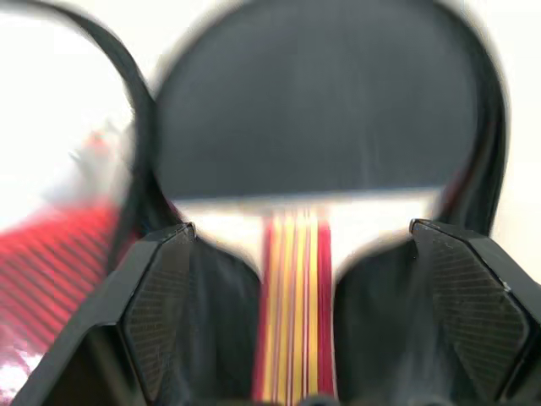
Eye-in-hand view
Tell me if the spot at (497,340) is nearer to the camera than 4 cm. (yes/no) no
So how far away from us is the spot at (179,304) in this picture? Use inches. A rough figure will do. 4 in
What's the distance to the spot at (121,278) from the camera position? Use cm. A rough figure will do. 7 cm
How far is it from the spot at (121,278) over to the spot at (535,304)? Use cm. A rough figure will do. 8 cm
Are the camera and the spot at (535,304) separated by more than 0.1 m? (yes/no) no
